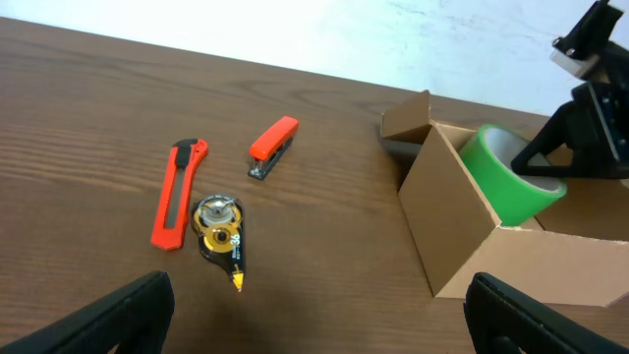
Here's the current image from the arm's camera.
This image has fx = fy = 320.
**How far must the end effector move forward until its tips are level with the red cutter at (189, 151)? A rough figure will do.**
25 centimetres

**fingertips to the box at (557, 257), forward component along the gripper's pointing direction only? A rough figure will do.**
12 centimetres

**How far is the box laterally from where the fingertips are? A rough figure will do.**
18 centimetres right

**I need to line up with the red cutter at (189, 151). How far sideways? A rough figure will do.**
14 centimetres left

